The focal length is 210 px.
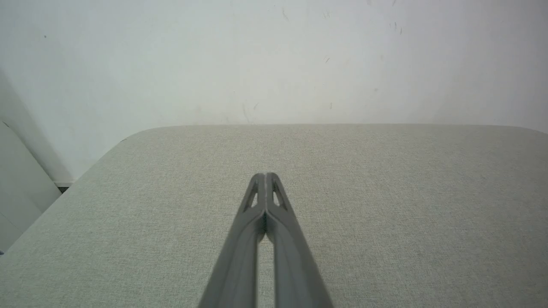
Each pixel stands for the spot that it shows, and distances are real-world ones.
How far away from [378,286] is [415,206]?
12.1 centimetres

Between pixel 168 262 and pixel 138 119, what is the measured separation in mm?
622

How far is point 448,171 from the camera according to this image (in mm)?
319

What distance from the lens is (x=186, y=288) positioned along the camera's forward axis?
202 mm

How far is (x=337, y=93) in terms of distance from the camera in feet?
2.06

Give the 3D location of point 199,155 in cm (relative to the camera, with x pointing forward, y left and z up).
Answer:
(39.0, 13.4, -1.3)

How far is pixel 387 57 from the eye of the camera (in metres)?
0.56

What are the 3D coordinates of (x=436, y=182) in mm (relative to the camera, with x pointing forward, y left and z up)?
(298, -243, -50)

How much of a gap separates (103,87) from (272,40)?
1.764 ft

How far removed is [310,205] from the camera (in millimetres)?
273

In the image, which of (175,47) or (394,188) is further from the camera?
(175,47)

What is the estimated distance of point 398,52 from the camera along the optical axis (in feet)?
1.82

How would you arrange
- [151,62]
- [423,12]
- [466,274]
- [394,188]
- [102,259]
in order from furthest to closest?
1. [151,62]
2. [423,12]
3. [394,188]
4. [102,259]
5. [466,274]

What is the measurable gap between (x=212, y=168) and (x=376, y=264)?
0.879 feet

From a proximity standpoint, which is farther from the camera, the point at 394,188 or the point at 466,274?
the point at 394,188

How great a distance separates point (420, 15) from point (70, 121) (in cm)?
112.0

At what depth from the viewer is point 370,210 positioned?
263mm

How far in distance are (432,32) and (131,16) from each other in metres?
0.78

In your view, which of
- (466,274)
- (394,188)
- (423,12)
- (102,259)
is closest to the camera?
(466,274)

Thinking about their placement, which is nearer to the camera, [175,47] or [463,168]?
[463,168]

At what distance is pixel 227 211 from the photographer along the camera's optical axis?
274 mm

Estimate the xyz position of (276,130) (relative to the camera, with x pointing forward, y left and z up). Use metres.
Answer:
(0.472, -0.012, 0.042)

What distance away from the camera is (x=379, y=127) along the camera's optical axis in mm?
468
